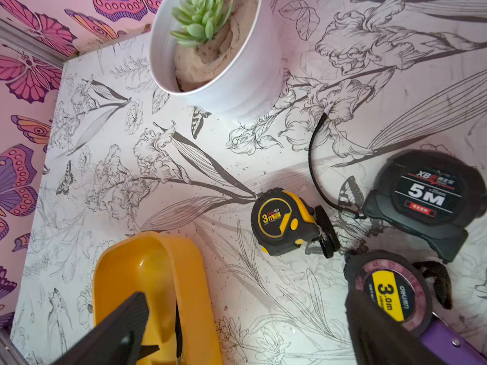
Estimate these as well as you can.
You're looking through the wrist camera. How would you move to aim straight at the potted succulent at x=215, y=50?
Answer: The offset is 3 cm to the left and 10 cm up.
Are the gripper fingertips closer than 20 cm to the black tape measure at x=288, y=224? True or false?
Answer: true
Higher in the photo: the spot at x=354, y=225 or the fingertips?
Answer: In the photo, the spot at x=354, y=225 appears higher than the fingertips.
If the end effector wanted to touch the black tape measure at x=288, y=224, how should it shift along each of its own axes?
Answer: The fingertips will meet the black tape measure at x=288, y=224 after a gripper-frame move of 4 cm to the right, 4 cm down and 11 cm forward.
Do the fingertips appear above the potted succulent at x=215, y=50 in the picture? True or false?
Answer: False.
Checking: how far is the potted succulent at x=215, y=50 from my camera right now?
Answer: 20 cm or so.
